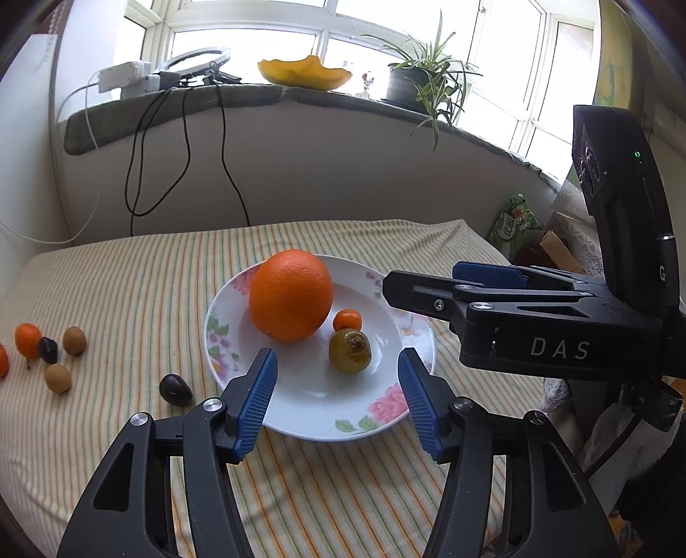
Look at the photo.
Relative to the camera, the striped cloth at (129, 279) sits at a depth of 8.8 inches.
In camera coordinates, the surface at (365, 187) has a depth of 20.7 inches.
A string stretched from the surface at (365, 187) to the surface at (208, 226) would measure 12.9 inches.
